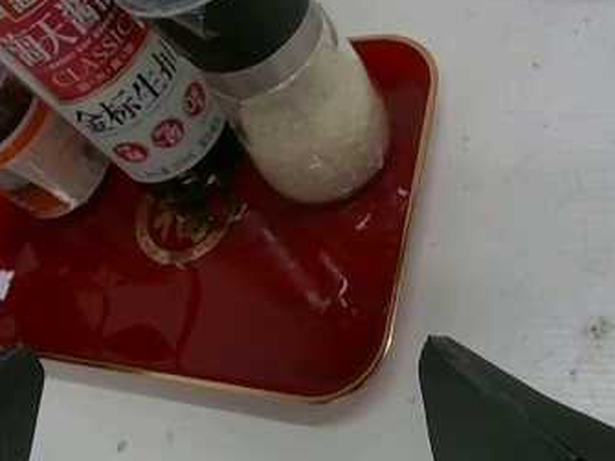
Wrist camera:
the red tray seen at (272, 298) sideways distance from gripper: right 1.4 cm
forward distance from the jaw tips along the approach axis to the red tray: 10.9 cm
